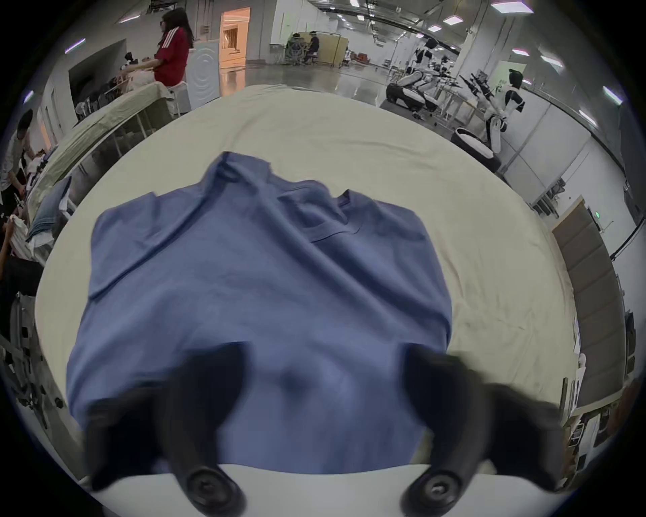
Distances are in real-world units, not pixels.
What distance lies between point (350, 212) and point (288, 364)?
0.186 metres

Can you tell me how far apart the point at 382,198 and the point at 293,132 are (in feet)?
0.791

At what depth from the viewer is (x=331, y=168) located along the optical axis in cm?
29.4

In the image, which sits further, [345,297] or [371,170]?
[371,170]

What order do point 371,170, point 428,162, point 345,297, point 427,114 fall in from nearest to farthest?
point 345,297 < point 371,170 < point 428,162 < point 427,114

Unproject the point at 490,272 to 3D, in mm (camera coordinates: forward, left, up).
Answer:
(256, -298, -24)

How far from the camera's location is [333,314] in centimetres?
17.8

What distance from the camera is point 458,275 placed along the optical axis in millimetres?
234

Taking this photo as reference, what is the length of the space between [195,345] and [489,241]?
50.0 cm

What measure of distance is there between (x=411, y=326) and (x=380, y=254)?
8.8 cm

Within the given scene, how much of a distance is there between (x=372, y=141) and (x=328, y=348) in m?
0.438

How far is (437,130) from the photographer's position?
2263 millimetres

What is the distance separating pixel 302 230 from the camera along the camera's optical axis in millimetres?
211

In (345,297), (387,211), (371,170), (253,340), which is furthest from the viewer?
(371,170)

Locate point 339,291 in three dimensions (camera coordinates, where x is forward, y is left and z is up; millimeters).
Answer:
(186, -16, -32)

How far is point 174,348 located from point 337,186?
288 millimetres

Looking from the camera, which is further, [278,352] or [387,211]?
[387,211]

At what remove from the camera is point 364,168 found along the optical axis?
31.2 centimetres

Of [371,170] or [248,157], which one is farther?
[371,170]

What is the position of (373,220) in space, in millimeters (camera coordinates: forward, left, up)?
(233, -64, 49)

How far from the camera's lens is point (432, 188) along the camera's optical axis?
1.095 ft

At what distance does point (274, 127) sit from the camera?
0.347 metres

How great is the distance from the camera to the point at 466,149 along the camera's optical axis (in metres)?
1.620
